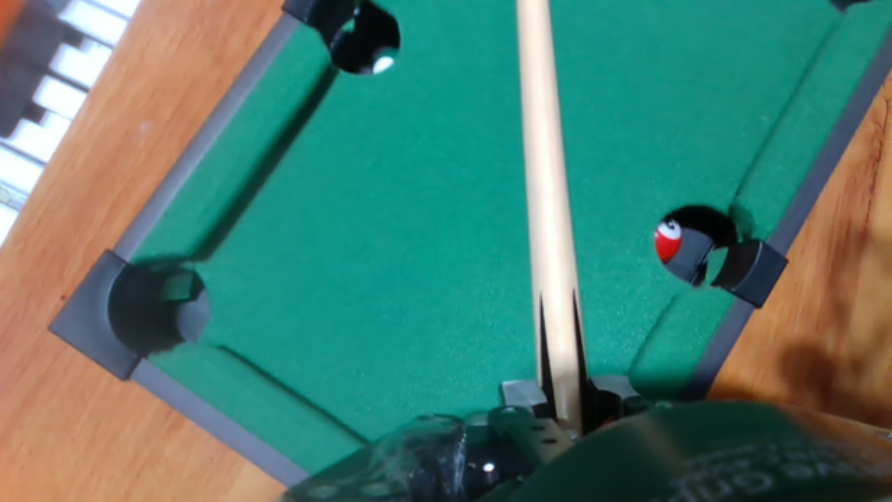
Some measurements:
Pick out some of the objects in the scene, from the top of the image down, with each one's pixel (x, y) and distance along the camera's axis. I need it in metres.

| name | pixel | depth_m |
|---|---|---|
| red striped billiard ball | [668, 234] | 0.294 |
| green mini pool table | [337, 258] | 0.271 |

